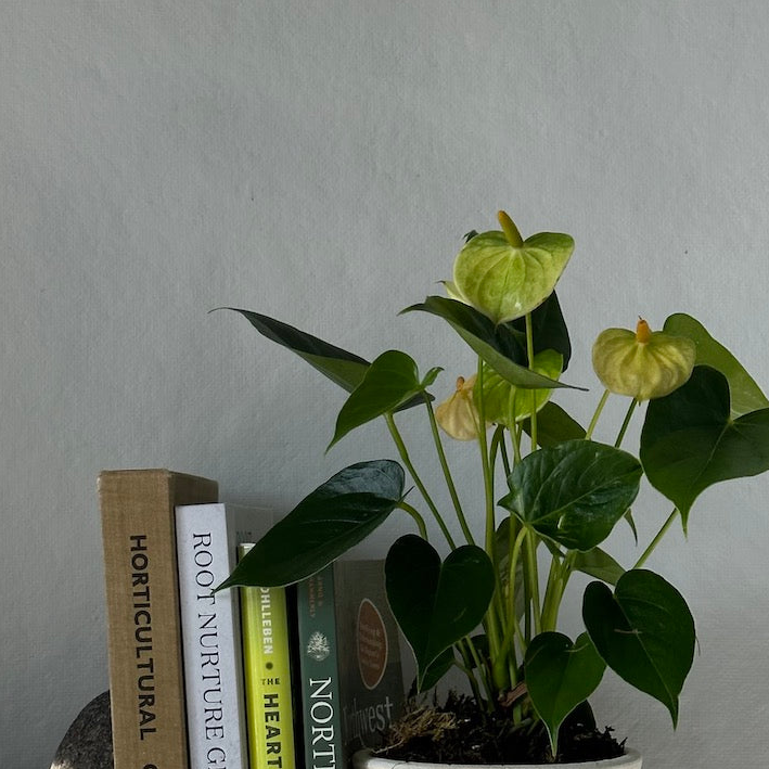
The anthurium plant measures 22.6cm across.
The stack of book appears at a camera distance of 82.6cm.
